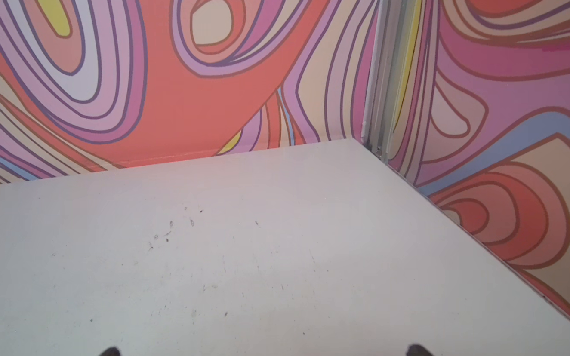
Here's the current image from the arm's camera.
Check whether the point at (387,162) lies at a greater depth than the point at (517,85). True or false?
True.
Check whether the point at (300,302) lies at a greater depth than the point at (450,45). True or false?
False.
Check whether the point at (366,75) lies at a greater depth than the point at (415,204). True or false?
True.
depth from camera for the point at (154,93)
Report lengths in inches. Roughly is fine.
17 inches.
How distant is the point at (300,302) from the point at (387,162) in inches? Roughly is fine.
14 inches.
